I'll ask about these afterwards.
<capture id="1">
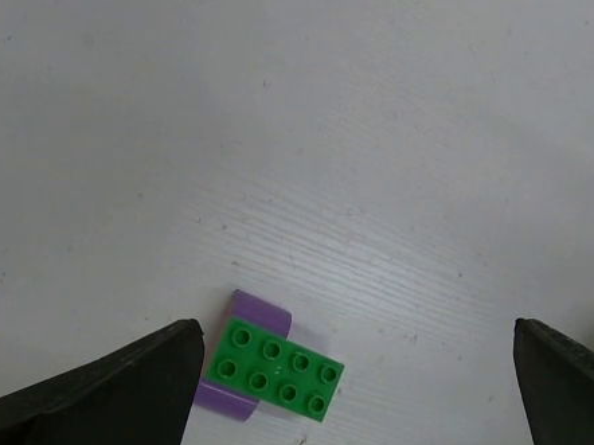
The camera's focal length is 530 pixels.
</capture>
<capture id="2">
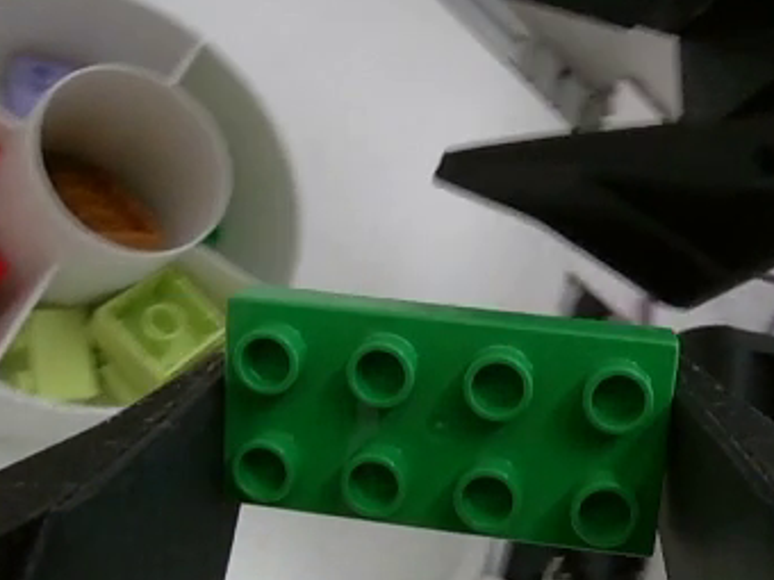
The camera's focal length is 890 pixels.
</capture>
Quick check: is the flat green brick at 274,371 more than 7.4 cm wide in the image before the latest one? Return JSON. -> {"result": false}
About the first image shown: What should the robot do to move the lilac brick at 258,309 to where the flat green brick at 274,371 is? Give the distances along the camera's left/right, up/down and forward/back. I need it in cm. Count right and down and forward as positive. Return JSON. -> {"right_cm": 1.1, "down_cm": 2.9, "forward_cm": -1.5}
